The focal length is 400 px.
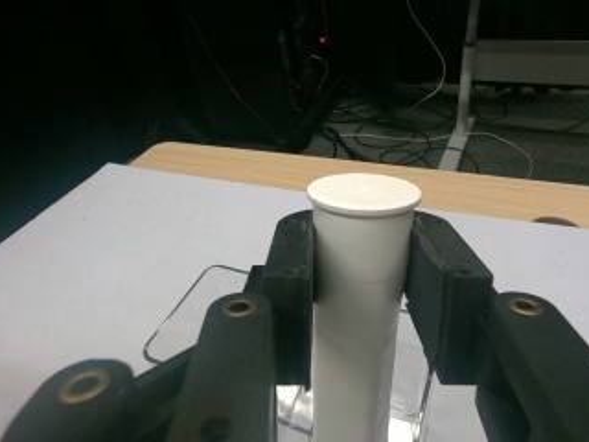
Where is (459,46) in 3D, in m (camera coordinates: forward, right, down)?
(1.683, 0.718, -0.758)

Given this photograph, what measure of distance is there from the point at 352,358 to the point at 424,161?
149.9 cm

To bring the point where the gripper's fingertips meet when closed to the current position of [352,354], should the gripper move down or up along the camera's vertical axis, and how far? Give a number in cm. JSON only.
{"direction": "down", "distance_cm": 2.7}

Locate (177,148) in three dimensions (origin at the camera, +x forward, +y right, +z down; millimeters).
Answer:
(601, -170, -107)

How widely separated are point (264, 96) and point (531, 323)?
1501 mm

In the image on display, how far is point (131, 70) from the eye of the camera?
50.70 inches

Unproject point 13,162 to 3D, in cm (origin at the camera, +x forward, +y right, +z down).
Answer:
(98.5, -65.7, -13.6)

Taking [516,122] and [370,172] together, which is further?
[516,122]

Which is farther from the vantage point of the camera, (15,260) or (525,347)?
(15,260)

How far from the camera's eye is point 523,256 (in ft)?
1.028

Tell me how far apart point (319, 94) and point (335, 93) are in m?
0.125

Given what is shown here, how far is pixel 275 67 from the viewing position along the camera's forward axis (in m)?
1.416

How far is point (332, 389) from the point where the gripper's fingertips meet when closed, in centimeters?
4.0

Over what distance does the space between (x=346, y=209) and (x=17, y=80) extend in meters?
1.174

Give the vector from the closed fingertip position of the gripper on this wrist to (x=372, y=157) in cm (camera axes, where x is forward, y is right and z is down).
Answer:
(146.8, 29.7, -26.2)

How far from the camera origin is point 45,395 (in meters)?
0.058

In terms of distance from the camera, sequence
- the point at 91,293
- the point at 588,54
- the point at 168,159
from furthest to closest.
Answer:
1. the point at 588,54
2. the point at 168,159
3. the point at 91,293

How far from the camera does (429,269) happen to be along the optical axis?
0.081 m

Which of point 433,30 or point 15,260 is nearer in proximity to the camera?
point 15,260

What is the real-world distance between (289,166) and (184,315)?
1.087 feet

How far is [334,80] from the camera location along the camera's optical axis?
75.17 inches

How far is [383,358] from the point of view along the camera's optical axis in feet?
0.358

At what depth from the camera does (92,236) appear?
0.437 m

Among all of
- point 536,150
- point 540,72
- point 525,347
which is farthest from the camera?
point 536,150

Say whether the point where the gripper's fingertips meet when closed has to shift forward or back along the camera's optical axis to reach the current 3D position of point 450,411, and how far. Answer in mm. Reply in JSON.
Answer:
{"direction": "forward", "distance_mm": 125}

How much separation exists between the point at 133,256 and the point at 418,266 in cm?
36.2

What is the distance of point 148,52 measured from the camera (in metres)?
1.338
